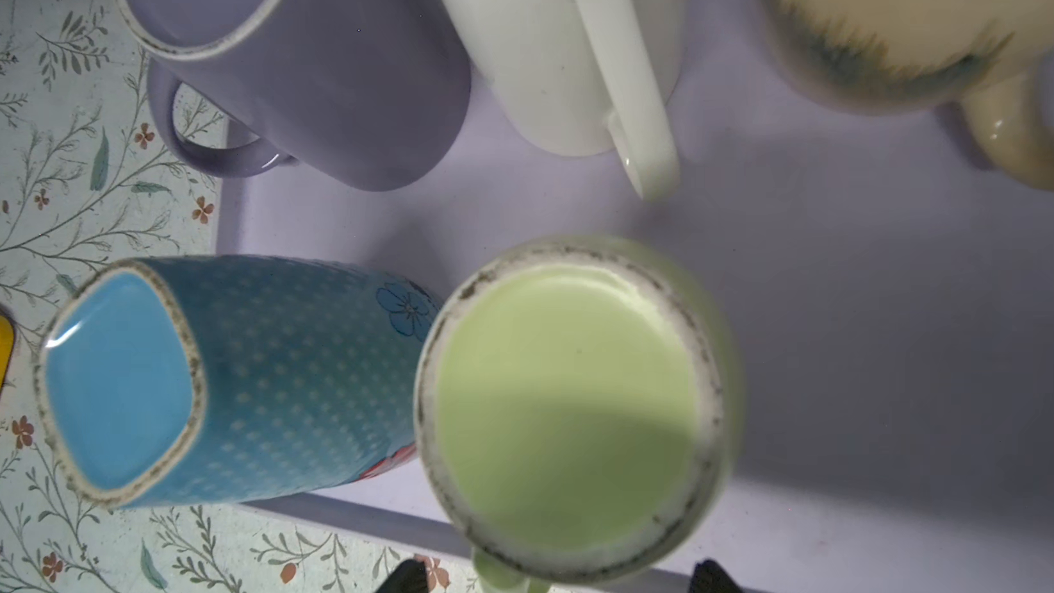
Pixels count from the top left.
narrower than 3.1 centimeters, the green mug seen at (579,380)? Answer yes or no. No
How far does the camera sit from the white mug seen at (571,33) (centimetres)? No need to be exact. 11 centimeters
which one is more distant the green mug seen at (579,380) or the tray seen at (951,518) The tray
